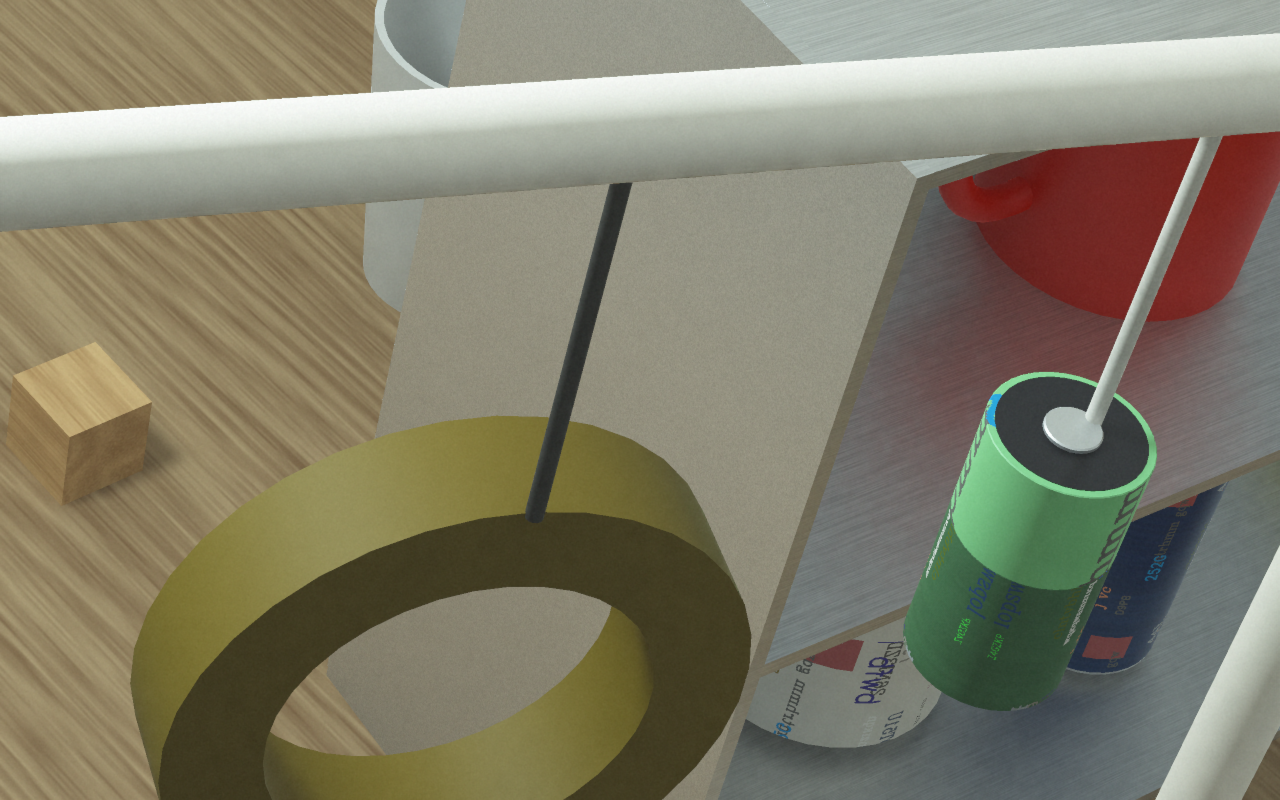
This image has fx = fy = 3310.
[request] Is the block at (78,423) at a shallower depth than the battery at (1027,541)?
[reply] no
[request] Which one is farther, camera-wise: the point at (1049,464) or the point at (679,457)?
[reply] The point at (679,457) is the more distant one.
[request] From where this photo was taken, how far away is the point at (1160,677)? Report lengths in mm.
[reply] I'd say 1085 mm.
[request] Tell me the distance from the viewpoint to the point at (1079,745). Report lengths in mm.
[reply] Roughly 1056 mm from the viewpoint.
[request] What's the distance from my viewpoint to the point at (1103,668)? Report lengths in mm.
[reply] 1073 mm, roughly.
[request] I'd like the distance from the camera to the point at (658,503). Report lengths in mm.
[reply] Approximately 603 mm.
[request] What distance is the point at (761,545) from the camera at? Report lengths in mm.
[reply] Approximately 804 mm.
[request] Calculate the distance from the battery at (1027,541) to the block at (78,423). Report lengths in mm.
[reply] ~486 mm
